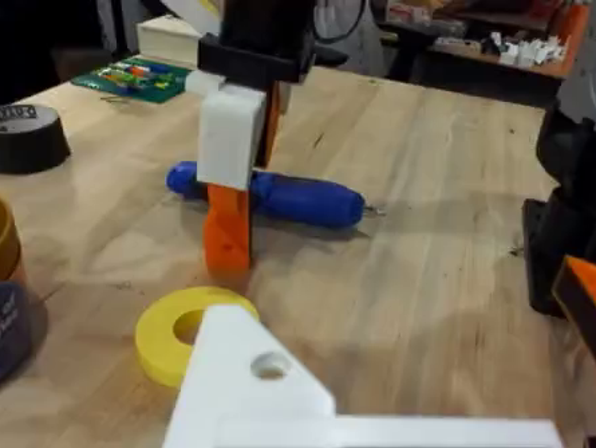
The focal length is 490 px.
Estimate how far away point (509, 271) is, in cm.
47.2
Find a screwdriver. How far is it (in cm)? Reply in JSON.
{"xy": [311, 201], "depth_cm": 48.2}
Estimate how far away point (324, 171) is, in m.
0.604
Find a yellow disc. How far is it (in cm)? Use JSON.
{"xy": [170, 319], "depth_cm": 35.9}
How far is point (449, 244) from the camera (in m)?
0.500
